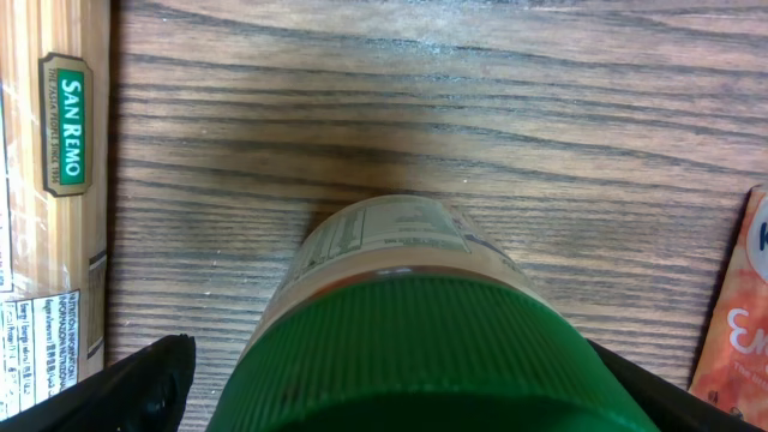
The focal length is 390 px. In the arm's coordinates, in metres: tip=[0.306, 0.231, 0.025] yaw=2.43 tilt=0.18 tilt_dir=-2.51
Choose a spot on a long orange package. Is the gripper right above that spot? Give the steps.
Long orange package: pixel (729, 384)
Going straight down, the gripper lands at: (376, 299)
Gap right in the image ≈ 0.107 m
Gap up in the image ≈ -0.021 m
Image right, in the arm's axes = (cos(yaw), sin(yaw)) = (cos(2.43), sin(2.43)) = (-0.757, 0.653)
Image up, in the arm's axes = (-sin(yaw), cos(yaw)) = (-0.653, -0.757)
Move = gap right * image right + gap up * image up = 0.107 * (-0.757, 0.653) + (-0.021) * (-0.653, -0.757) = (-0.067, 0.086) m
Target = tip + move = (0.306, 0.231) + (-0.067, 0.086) = (0.239, 0.317) m
Distance to move = sqrt((-0.067)^2 + 0.086^2) = 0.109 m
Lined up (within 0.02 m)? 0.109 >= 0.02, so no
